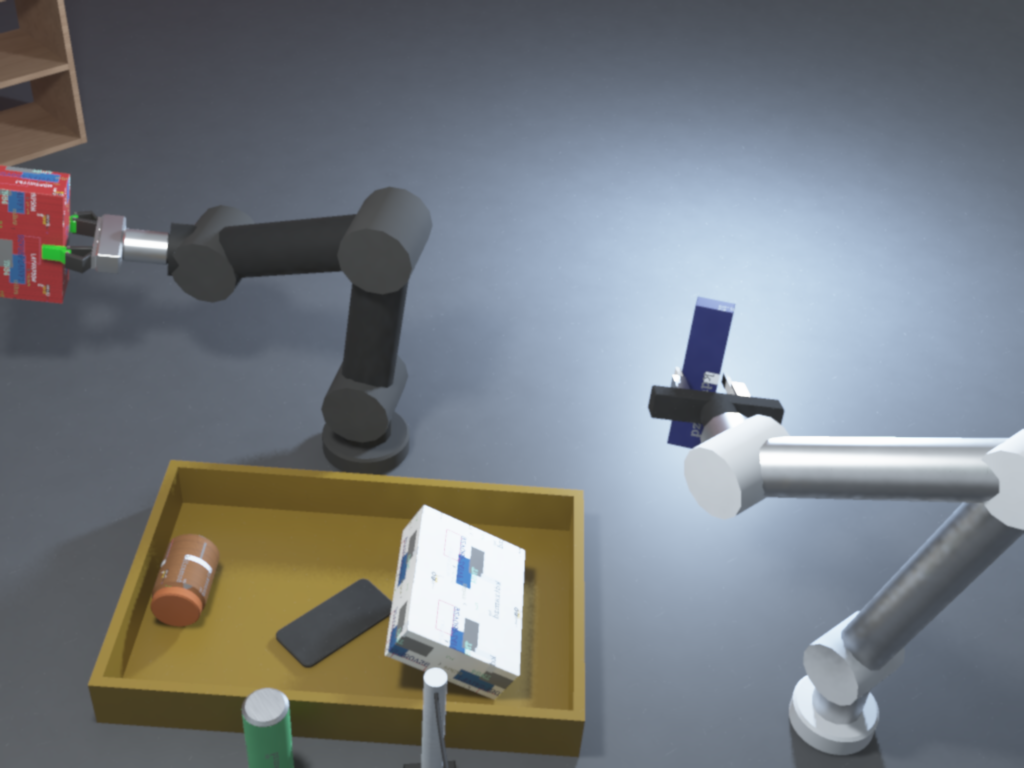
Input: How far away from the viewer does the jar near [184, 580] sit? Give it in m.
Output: 1.7 meters
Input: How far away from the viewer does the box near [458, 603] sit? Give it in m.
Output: 1.6 meters
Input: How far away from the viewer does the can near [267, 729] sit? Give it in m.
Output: 1.4 meters
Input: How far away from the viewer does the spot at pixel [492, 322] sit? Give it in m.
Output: 2.3 meters
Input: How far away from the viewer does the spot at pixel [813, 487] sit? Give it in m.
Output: 1.3 meters
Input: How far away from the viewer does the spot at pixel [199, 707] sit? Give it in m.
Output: 1.5 meters
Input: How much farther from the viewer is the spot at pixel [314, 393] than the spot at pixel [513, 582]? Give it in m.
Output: 0.4 meters
